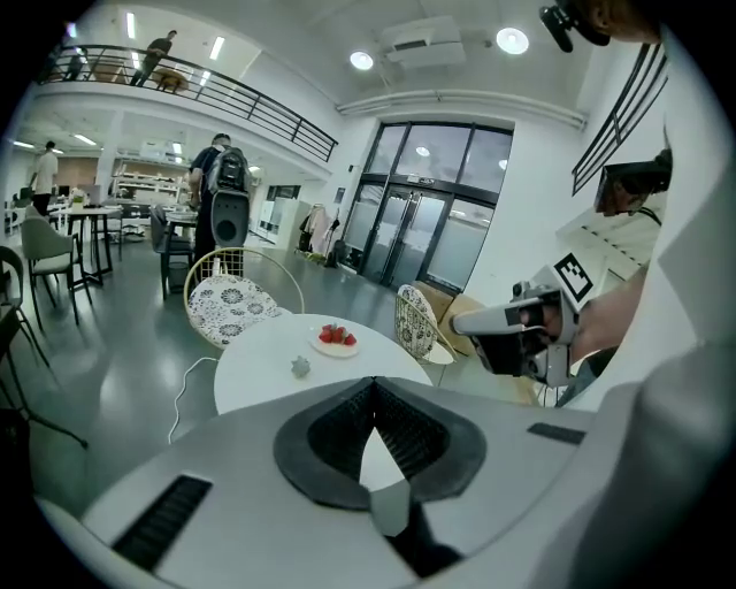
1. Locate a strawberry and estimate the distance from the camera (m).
(326, 335), 0.45 meters
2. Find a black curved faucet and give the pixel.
no black curved faucet in view
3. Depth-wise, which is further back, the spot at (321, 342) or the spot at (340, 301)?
spot at (340, 301)
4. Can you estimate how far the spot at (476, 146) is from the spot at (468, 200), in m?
1.38
